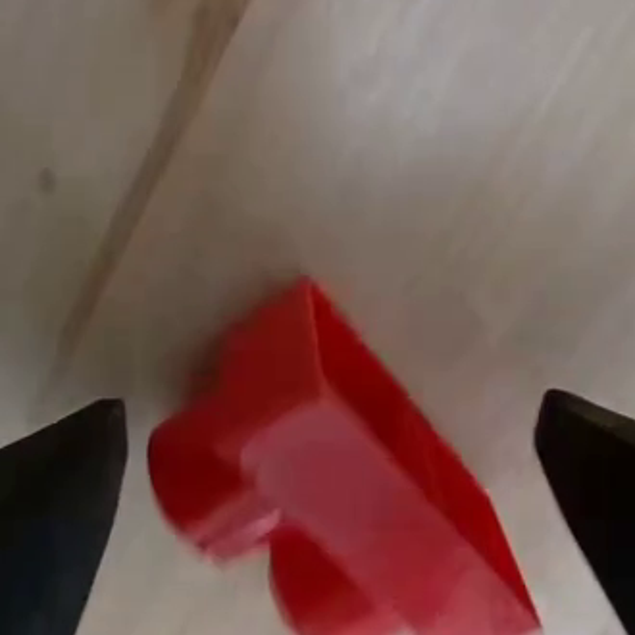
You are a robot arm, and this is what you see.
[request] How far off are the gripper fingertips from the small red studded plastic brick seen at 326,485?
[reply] 2.7 cm.
